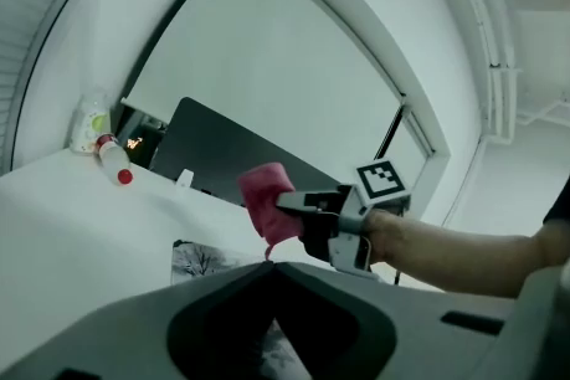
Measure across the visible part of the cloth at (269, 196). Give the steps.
Actual span ~ 12.7 cm
Opposite edges: (258, 166), (286, 238)
Span in the image = sqrt((286 - 258)**2 + (238 - 166)**2) = 77 px
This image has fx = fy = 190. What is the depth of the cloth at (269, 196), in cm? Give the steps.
Depth = focal length * actual span / span in the image = 190 * 12.7 / 77 = 31.3 cm
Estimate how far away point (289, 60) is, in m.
0.73
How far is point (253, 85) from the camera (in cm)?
71.4
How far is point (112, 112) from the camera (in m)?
0.59
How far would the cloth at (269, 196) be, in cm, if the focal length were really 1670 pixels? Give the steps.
Depth = focal length * actual span / span in the image = 1670 * 12.7 / 77 = 275.4 cm
